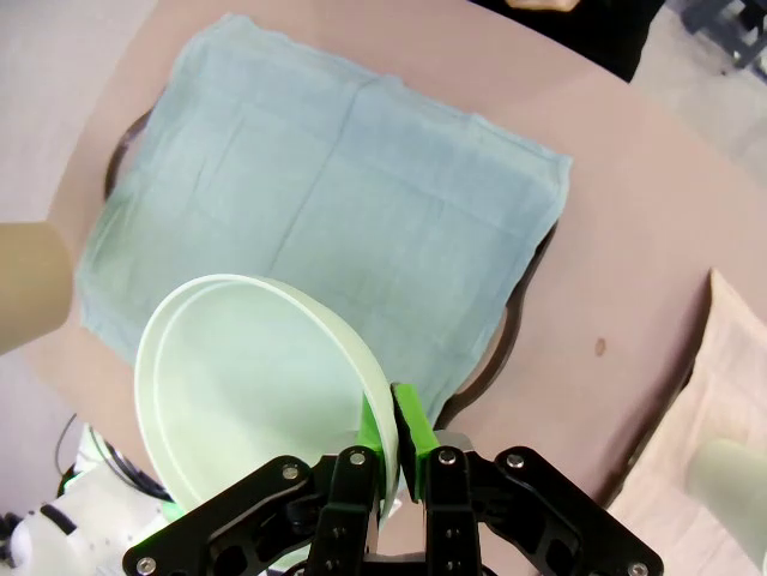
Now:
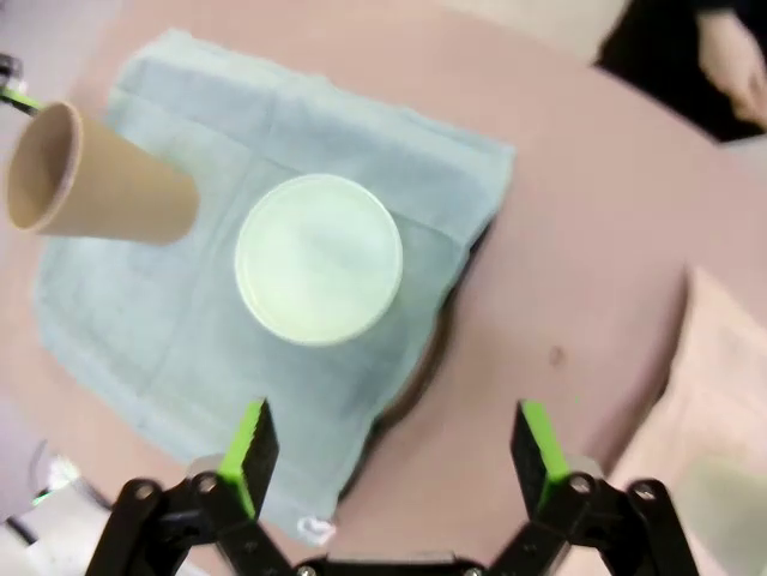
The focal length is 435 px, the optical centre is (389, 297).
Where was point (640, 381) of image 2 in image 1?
[667, 369]
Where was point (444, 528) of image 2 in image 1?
hidden
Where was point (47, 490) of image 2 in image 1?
[73, 472]
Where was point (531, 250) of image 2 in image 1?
[583, 252]
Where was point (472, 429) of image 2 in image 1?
[526, 408]
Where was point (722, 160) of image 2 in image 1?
[743, 180]
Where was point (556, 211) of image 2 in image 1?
[605, 219]
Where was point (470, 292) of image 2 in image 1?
[530, 287]
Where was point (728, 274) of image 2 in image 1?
[742, 280]
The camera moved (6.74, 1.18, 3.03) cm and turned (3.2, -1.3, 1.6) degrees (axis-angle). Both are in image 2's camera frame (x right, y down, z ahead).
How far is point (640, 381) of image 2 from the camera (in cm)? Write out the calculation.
Match in image 1: (667, 369)
Lens distortion: too large to triangulate
Estimated depth ~ 30.7 cm
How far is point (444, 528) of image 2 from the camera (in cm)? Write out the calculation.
Match in image 1: hidden, so can't triangulate
Estimated depth ~ 32.6 cm
